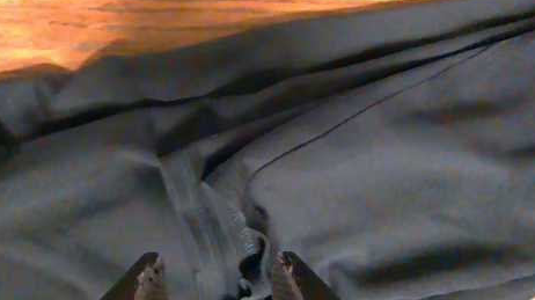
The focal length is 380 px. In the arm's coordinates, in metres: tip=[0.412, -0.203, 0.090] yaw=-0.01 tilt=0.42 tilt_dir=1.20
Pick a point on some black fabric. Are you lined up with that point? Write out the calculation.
Black fabric: pixel (360, 139)
Where the gripper would land: (190, 197)
Gap right in the picture ~ 0.085 m
Gap up in the picture ~ 0.028 m
Picture right, in the arm's axes = (cos(yaw), sin(yaw)) = (cos(-0.01), sin(-0.01)) = (1.000, -0.010)
Picture up, in the arm's axes = (-sin(yaw), cos(yaw)) = (0.010, 1.000)
Move = gap right * picture right + gap up * picture up = 0.085 * (1.000, -0.010) + 0.028 * (0.010, 1.000) = (0.085, 0.027) m
Goal = tip + move = (0.412, -0.203) + (0.085, 0.027) = (0.497, -0.176) m
Distance to move = sqrt(0.085**2 + 0.027**2) = 0.089 m
Lined up (within 0.02 m)? 0.089 >= 0.02, so no
